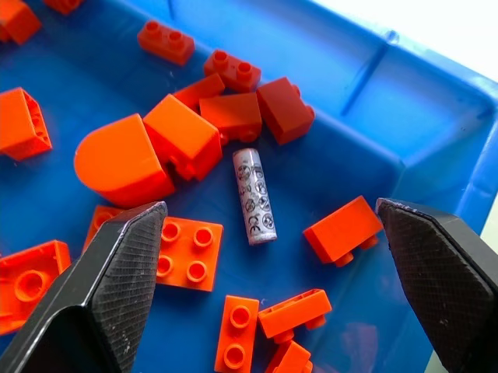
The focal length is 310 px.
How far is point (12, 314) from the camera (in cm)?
12.7
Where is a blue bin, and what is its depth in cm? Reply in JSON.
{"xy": [373, 148], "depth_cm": 17.6}
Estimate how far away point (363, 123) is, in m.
0.172
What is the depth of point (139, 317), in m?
0.075
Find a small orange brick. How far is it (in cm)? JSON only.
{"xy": [342, 231], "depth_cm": 14.5}
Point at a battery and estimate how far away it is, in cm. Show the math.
Location: (255, 196)
Endpoints: (244, 148), (263, 243)
Span in pixels = sqrt((263 - 244)^2 + (243 - 148)^2) = 97 px
Physical span: about 4.9 cm
Distance from the camera = focal length * physical span / span in pixels = 310 * 4.9 / 97 = 15.7 cm
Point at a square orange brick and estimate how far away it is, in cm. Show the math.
Location: (184, 140)
Endpoints: (147, 115), (215, 164)
Span in pixels = sqrt((215 - 147)^2 + (164 - 115)^2) = 84 px
Physical span: about 4.2 cm
Distance from the camera = focal length * physical span / span in pixels = 310 * 4.2 / 84 = 15.5 cm
